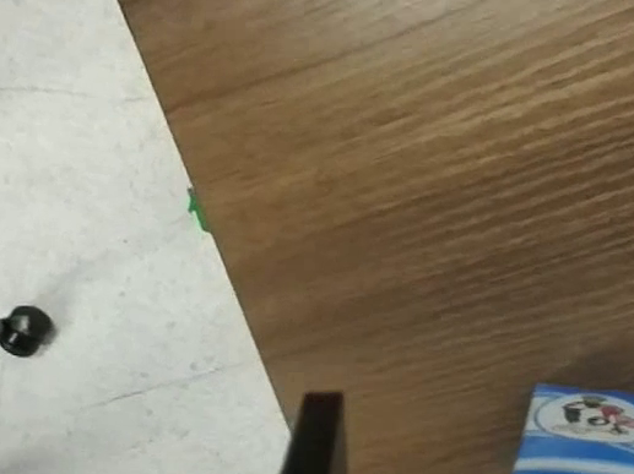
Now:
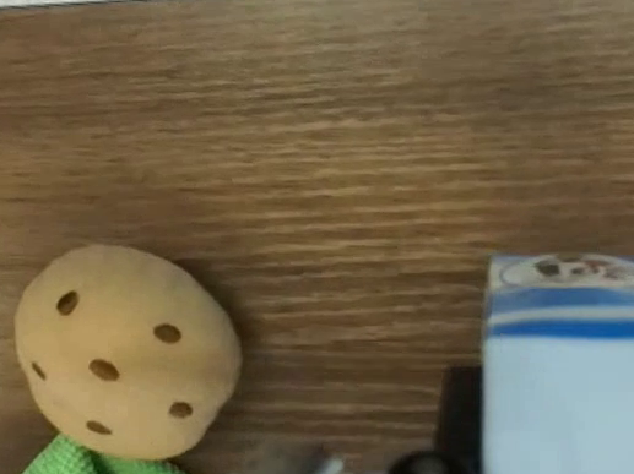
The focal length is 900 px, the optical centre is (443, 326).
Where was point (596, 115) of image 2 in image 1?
out of view
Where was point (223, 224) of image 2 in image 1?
out of view
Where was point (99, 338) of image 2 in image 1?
out of view
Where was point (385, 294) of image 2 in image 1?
out of view
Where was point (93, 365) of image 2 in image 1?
out of view
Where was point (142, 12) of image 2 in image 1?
out of view
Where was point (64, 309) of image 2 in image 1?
out of view
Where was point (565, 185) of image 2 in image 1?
out of view
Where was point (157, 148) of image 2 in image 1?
out of view
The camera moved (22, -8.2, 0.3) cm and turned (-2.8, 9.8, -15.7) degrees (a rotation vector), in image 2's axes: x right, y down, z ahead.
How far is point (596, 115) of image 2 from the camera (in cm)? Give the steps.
In image 1: out of view, so can't triangulate
Depth by eye ≈ 21.0 cm
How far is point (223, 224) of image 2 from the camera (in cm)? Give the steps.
In image 1: out of view, so can't triangulate
Depth by eye ≈ 22.4 cm
